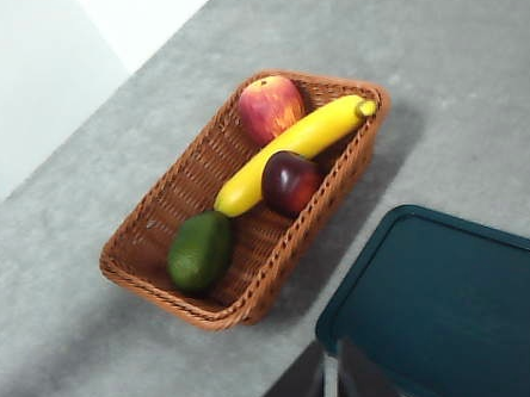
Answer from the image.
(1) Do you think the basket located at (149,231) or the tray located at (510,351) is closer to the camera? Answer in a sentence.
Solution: Between the basket located at (149,231) and the tray located at (510,351), the one that comes first in depth is the tray.
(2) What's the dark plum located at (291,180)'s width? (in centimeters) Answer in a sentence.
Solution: To grasp the dark plum located at (291,180), the gripper must open about 5.3 cm.
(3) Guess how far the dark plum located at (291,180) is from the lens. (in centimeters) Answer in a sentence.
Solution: The dark plum located at (291,180) appears at a camera distance of 49.2 cm.
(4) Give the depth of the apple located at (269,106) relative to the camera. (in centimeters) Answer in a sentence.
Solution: The apple located at (269,106) appears at a camera distance of 56.4 cm.
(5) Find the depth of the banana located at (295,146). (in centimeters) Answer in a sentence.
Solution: From the lens, the banana located at (295,146) is about 53.2 cm away.
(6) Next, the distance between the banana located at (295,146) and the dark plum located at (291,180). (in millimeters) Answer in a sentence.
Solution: The straight-line distance between the banana located at (295,146) and the dark plum located at (291,180) is 55 mm.
